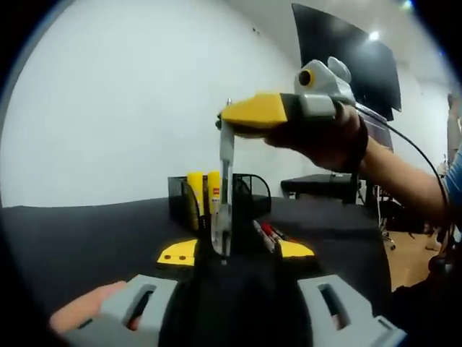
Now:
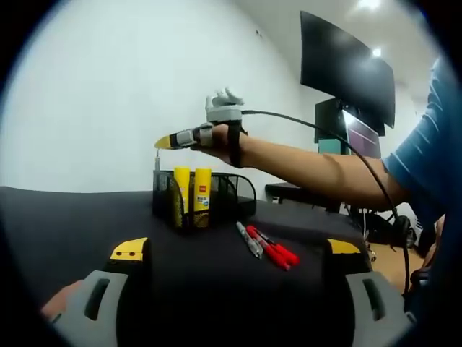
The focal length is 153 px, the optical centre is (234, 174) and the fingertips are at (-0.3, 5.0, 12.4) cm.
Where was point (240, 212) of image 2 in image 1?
[256, 210]
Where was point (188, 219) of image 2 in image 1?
[204, 221]
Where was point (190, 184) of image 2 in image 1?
[204, 188]
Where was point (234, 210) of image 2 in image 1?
[249, 209]
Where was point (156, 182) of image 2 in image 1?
[171, 188]
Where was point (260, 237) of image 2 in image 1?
[275, 234]
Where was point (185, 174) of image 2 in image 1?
[198, 178]
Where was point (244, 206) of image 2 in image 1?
[258, 204]
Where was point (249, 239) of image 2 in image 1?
[265, 236]
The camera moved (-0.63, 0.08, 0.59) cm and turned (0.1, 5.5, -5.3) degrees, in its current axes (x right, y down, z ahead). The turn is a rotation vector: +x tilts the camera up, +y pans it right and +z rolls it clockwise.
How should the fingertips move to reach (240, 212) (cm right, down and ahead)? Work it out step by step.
Match in image 1: (256, 210)
Lens distortion: small
With the camera's turn undone = (256, 210) rotated by (-0.1, -5.5, 5.3) degrees = (238, 211)
Parallax in x = 238 − 240 = -2 px, too small to triangulate
Depth by eye ≈ 36.5 cm
Right of the camera ≈ 1.5 cm
Down from the camera ≈ 9.3 cm
From the fingertips = (right, down, depth) − fingertips = (1.5, 9.3, 36.5) − (-0.3, 5.0, 12.4) = (1.8, 4.3, 24.1) cm
Between the fingers? no
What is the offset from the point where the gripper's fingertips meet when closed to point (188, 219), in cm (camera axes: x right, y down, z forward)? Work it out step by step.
Match in image 1: (204, 221)
Lens distortion: small
With the camera's turn undone = (204, 221) rotated by (-0.1, -5.5, 5.3) degrees = (184, 219)
Parallax in x = 184 − 188 = -4 px, too small to triangulate
Depth by eye ≈ 25.5 cm
Right of the camera ≈ -8.1 cm
Down from the camera ≈ 8.0 cm
From the fingertips = (right, down, depth) − fingertips = (-8.1, 8.0, 25.5) − (-0.3, 5.0, 12.4) = (-7.8, 3.0, 13.1) cm
Between the fingers? no
